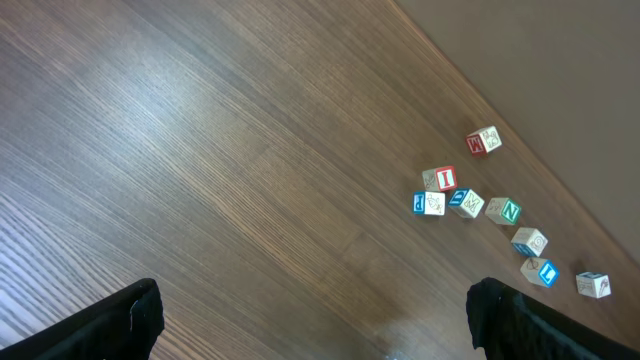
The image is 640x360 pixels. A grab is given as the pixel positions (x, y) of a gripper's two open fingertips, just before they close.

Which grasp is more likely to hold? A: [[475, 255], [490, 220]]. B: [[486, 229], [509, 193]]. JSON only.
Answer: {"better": "B", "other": "finger_hits_object"}

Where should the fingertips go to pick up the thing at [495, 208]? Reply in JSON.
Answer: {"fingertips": [[496, 191], [497, 230]]}

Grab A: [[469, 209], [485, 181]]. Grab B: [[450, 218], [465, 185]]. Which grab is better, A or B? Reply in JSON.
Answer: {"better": "B", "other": "finger_hits_object"}

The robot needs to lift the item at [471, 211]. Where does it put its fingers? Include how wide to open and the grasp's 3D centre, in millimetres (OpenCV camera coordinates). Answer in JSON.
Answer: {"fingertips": [[449, 223], [468, 182]], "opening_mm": 70, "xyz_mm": [199, 32, 468]}

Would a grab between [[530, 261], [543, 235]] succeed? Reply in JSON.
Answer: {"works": false, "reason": "slips"}

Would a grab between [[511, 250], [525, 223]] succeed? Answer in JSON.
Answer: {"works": true}

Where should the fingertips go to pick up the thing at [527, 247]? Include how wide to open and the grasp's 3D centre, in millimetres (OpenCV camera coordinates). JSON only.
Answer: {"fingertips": [[509, 257], [535, 224]], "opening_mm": 70, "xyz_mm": [308, 91, 493]}

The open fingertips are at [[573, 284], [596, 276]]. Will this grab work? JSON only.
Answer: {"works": true}

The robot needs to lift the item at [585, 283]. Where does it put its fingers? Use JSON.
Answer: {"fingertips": [[581, 268], [583, 297]]}

